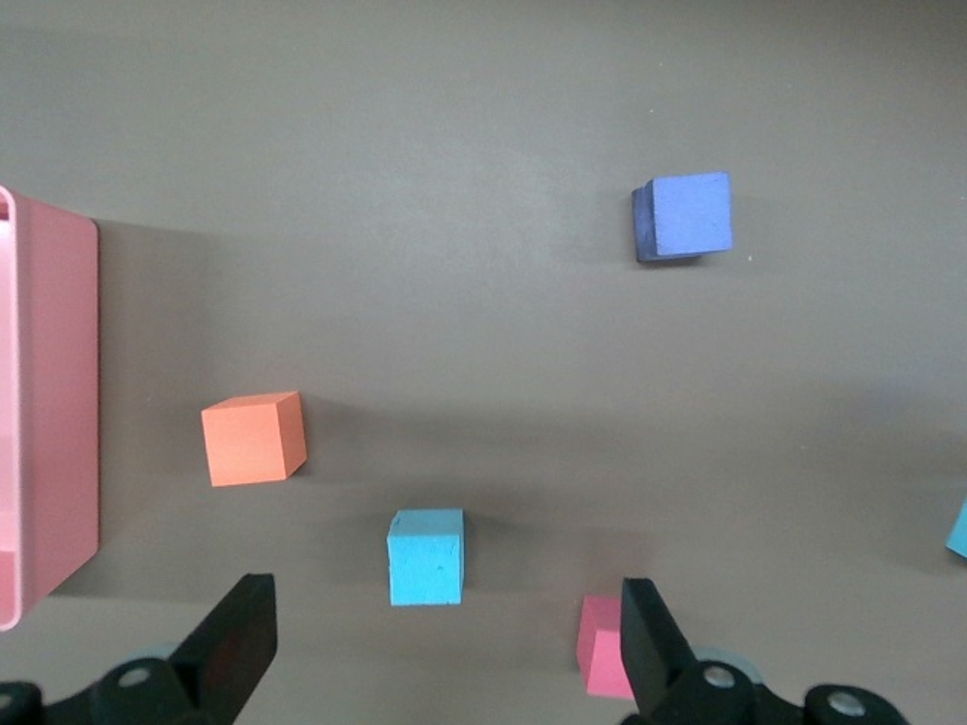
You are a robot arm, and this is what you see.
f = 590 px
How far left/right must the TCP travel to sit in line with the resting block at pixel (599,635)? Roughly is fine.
102 millimetres to the right
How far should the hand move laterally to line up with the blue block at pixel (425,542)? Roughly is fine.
41 millimetres to the left
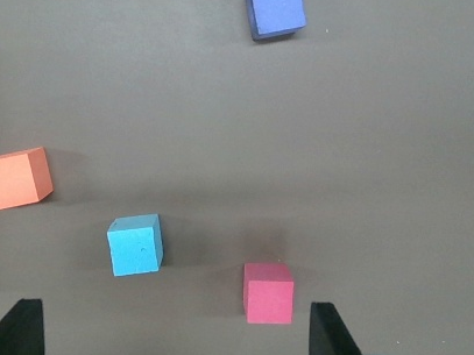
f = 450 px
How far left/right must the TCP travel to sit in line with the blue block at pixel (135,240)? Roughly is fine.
80 millimetres to the left
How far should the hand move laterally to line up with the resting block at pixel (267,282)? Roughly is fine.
86 millimetres to the right
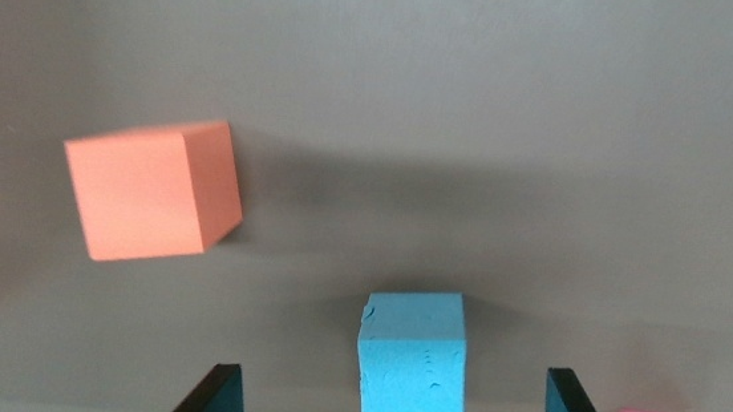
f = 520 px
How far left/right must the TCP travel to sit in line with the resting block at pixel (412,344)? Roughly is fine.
1 millimetre to the right
